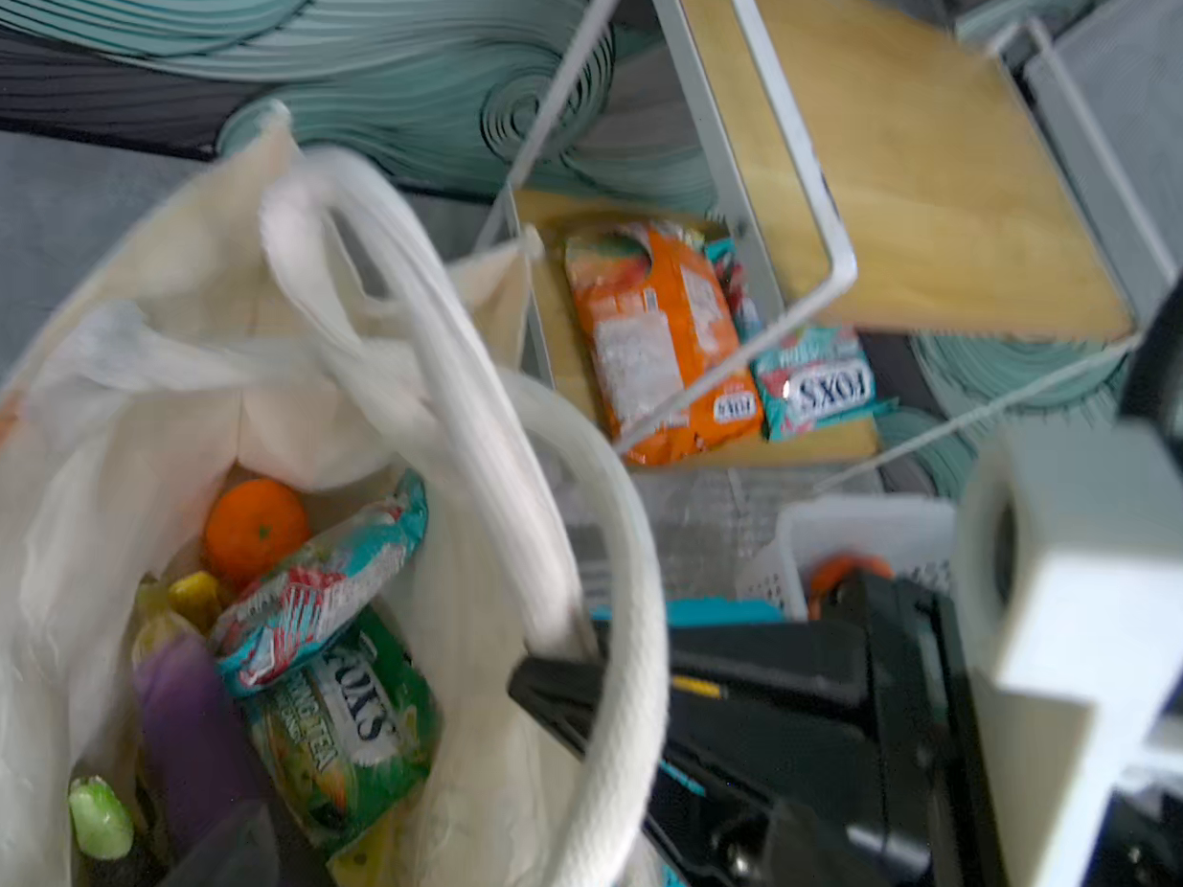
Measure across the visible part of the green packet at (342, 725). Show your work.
Actual size ≈ 8.1 cm
Opposite edges: (298, 667), (399, 799)
Size in the image = sqrt((399 - 298)^2 + (799 - 667)^2) = 166 px
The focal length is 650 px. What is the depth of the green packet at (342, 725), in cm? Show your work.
Distance from the camera = focal length * actual size / size in the image = 650 * 8.1 / 166 = 31.7 cm
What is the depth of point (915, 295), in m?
0.280
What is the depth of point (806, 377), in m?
0.465
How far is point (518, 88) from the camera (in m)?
0.585
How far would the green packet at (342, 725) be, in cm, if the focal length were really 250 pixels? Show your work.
Distance from the camera = focal length * actual size / size in the image = 250 * 8.1 / 166 = 12.2 cm
